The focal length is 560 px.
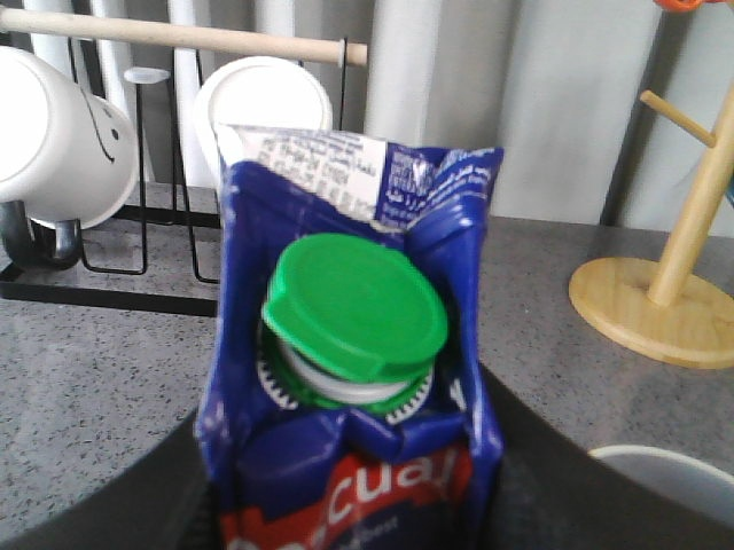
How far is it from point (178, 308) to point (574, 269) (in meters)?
0.326

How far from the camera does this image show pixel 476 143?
0.573 m

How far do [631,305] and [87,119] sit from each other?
0.389 meters

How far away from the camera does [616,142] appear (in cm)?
51.4

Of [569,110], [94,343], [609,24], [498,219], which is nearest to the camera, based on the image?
[94,343]

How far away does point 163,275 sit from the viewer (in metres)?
0.418

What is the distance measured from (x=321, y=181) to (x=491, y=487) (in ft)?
0.211

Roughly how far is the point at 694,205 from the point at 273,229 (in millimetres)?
372

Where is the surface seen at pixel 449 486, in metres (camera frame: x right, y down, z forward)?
(0.013, 0.037, 0.089)

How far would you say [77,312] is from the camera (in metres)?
0.382

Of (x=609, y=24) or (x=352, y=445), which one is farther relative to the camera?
(x=609, y=24)

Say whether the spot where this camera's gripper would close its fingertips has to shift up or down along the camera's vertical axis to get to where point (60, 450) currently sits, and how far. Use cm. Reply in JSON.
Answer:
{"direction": "down", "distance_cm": 6.7}

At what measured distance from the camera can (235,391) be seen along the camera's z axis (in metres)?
0.084

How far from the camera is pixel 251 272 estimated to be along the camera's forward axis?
0.314ft

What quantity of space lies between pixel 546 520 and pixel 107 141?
1.103 feet

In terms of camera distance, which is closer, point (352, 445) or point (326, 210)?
point (352, 445)

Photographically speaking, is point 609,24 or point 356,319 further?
point 609,24

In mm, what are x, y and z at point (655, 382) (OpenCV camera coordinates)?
(190, 86, 377)

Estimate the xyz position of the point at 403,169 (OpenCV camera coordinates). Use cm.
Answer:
(0.8, -1.8, 12.4)

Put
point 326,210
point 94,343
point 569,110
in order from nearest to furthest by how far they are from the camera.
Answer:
point 326,210 → point 94,343 → point 569,110

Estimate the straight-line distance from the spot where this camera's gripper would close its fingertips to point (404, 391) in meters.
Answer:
0.030

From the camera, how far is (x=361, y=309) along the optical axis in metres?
0.088

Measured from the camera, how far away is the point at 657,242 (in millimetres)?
544

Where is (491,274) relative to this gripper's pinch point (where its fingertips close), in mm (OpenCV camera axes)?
(105, -14, 359)

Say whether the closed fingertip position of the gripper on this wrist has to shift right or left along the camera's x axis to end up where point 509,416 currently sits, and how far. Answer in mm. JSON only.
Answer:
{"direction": "right", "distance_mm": 22}

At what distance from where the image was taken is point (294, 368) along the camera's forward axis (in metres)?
0.086

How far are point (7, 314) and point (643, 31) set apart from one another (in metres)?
0.518
